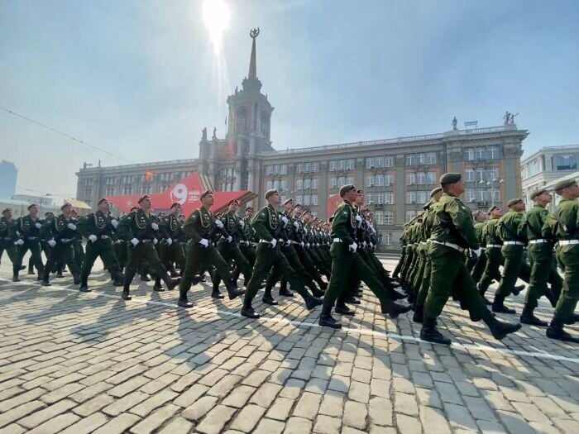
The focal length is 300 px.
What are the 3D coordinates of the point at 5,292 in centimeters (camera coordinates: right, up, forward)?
(-659, -175, 695)

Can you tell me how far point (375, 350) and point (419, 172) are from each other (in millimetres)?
54536

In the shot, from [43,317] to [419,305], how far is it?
6.19 metres

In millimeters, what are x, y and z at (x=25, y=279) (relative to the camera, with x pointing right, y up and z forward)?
(-8158, -1915, 9250)

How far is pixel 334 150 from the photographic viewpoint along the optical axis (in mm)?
59156

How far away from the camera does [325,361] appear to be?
3.29m

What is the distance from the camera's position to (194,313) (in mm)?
5340

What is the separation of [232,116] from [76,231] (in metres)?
74.1

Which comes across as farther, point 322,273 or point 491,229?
point 322,273

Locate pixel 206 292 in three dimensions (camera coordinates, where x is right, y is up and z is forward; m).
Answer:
(-2.14, -1.94, 7.73)

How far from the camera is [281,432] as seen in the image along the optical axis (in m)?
2.04

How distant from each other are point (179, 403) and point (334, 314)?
3.67 m

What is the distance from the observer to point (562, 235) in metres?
4.54

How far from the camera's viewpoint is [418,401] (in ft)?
8.20

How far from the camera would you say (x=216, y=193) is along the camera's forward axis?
28.6 m

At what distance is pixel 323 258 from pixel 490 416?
762 centimetres

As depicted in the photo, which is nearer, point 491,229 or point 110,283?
point 491,229

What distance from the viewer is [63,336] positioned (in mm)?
3854

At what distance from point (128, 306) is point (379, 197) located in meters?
53.3

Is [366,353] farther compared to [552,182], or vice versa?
[552,182]

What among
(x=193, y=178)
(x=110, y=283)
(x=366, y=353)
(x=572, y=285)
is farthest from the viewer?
(x=193, y=178)

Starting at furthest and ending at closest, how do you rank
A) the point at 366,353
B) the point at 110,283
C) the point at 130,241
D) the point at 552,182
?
the point at 552,182 → the point at 110,283 → the point at 130,241 → the point at 366,353

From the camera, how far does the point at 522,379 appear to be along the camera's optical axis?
2980 mm
